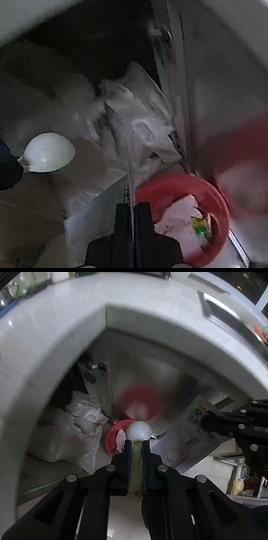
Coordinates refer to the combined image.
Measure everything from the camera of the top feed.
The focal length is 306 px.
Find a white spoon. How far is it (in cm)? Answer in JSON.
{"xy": [48, 152], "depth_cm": 16.5}
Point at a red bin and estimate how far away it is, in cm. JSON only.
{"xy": [209, 192], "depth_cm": 65.9}
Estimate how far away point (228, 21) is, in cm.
17.2
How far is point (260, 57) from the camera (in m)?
0.161
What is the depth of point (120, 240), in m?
0.095
